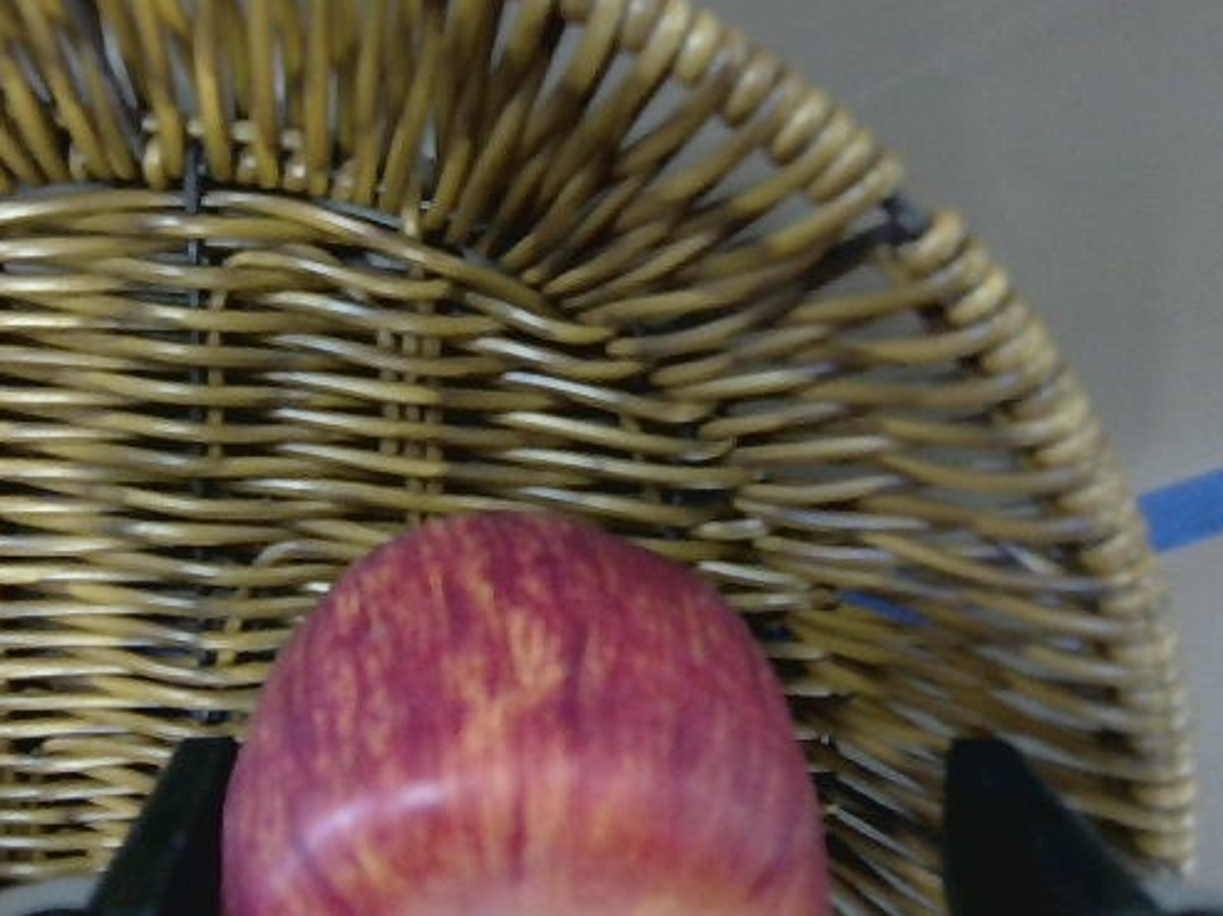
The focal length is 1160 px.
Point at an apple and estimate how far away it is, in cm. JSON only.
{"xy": [524, 770], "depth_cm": 11.0}
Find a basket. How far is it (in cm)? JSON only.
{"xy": [177, 217], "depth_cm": 15.3}
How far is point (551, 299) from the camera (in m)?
0.158
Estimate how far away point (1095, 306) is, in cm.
16.1
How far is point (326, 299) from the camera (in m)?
0.158
